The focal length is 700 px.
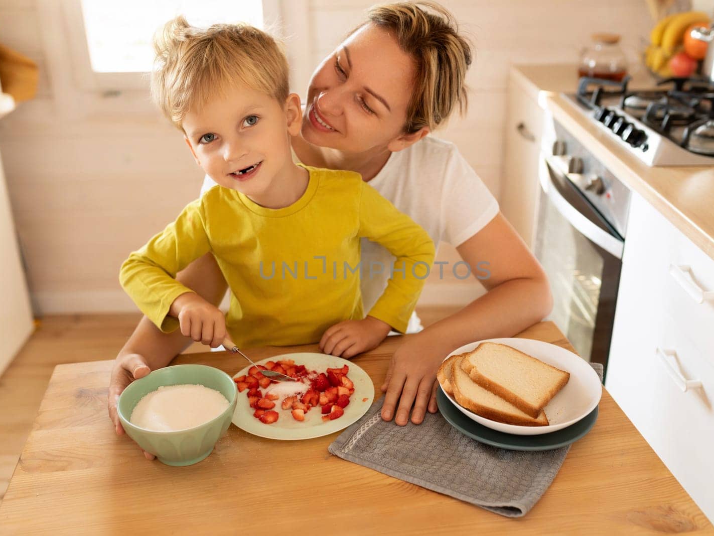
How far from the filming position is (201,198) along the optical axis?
124cm

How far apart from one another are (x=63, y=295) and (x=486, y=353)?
2488 millimetres

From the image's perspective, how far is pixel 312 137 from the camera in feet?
4.39

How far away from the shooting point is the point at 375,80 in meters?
1.30

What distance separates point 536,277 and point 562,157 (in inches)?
33.7

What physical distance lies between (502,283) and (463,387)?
459mm

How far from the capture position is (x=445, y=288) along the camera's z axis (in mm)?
3052

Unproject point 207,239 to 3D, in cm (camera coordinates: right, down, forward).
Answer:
(-26, -5, 123)

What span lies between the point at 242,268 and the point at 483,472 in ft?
1.95

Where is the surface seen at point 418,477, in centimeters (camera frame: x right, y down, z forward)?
(7, 25, 84)

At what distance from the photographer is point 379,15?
4.37ft

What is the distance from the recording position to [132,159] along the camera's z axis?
279cm

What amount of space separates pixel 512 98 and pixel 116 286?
1.82 m

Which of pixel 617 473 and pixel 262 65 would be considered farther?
pixel 262 65

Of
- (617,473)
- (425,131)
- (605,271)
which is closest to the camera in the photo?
(617,473)

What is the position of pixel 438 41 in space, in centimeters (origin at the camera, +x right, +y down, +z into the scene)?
(15, -42, 130)

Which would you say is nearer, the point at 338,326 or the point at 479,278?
the point at 338,326

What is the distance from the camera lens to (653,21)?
2.60 metres

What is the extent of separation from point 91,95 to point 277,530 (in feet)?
7.68

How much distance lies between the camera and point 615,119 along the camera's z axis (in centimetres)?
181

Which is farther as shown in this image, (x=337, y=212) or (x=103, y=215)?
(x=103, y=215)

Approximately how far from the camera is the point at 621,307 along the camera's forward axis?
5.57 feet

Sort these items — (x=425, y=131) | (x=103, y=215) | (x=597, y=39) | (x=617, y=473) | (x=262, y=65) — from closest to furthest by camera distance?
1. (x=617, y=473)
2. (x=262, y=65)
3. (x=425, y=131)
4. (x=597, y=39)
5. (x=103, y=215)
